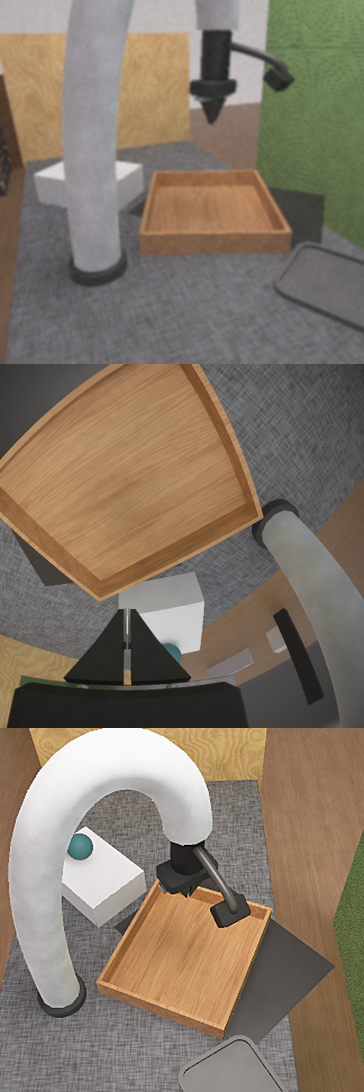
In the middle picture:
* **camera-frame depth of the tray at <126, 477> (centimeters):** 25.5
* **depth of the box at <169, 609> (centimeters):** 33.5
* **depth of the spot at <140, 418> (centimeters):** 21.5
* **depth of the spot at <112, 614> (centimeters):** 42.6
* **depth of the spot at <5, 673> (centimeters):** 35.9
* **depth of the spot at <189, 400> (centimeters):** 21.4
